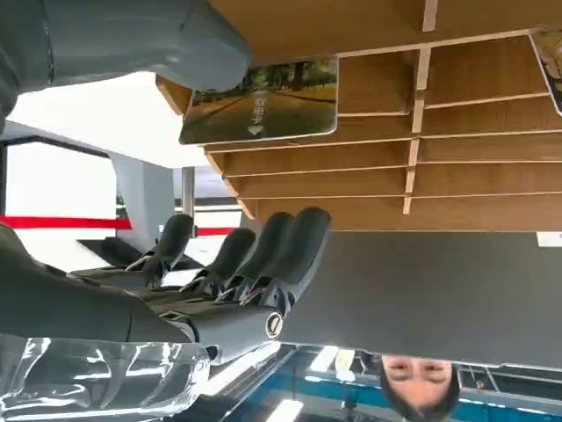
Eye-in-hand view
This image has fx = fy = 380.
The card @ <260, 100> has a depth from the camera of 13.5 centimetres.
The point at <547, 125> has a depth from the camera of 16.3 centimetres.
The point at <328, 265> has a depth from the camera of 35.9 centimetres.
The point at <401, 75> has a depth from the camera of 16.4 centimetres.
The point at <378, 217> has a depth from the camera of 24.7 centimetres.
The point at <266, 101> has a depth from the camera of 13.4 centimetres.
